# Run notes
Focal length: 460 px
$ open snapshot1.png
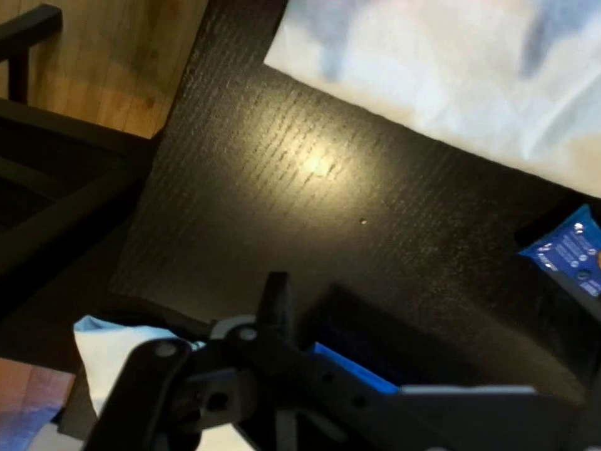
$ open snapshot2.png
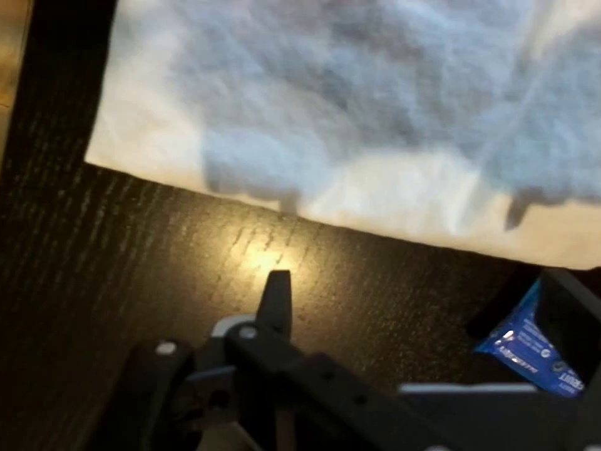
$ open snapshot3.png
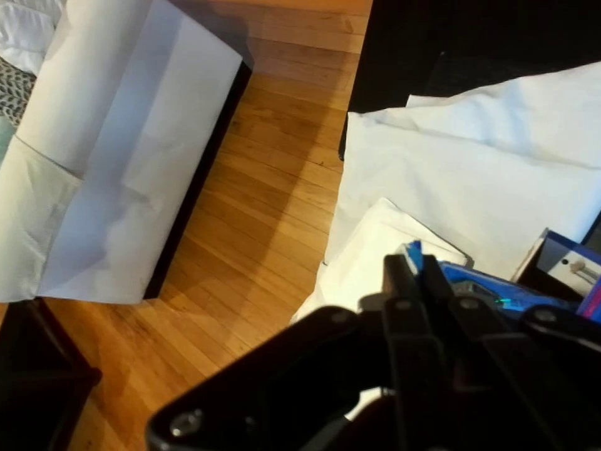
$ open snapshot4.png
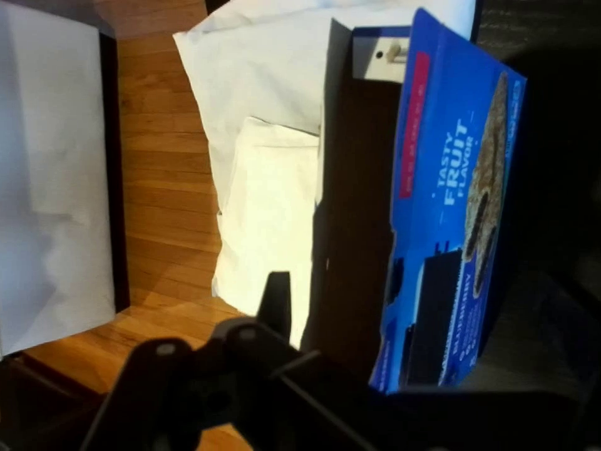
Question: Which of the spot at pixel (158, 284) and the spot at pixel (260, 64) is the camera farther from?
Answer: The spot at pixel (158, 284).

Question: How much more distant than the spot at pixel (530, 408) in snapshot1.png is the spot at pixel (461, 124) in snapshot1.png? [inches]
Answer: 6.1 inches.

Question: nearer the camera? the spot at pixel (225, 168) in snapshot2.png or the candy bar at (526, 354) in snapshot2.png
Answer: The spot at pixel (225, 168) in snapshot2.png.

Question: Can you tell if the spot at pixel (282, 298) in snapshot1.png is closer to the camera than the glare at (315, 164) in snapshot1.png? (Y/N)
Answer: Y.

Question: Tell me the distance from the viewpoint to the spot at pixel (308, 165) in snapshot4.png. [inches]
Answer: 13.1 inches.

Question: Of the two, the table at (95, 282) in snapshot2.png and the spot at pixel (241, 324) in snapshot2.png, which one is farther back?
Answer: The table at (95, 282) in snapshot2.png.

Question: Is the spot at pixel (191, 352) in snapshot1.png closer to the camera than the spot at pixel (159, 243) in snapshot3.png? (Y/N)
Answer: Y.

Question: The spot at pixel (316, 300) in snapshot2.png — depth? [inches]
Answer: 8.7 inches.

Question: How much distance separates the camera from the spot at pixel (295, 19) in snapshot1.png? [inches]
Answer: 8.7 inches.

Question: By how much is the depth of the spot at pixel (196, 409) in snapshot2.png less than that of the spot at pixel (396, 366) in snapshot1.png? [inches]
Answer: 9.9 inches.

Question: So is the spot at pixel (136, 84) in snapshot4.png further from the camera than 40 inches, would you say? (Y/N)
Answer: Y.

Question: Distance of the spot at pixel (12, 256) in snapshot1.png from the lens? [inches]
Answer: 14.1 inches.

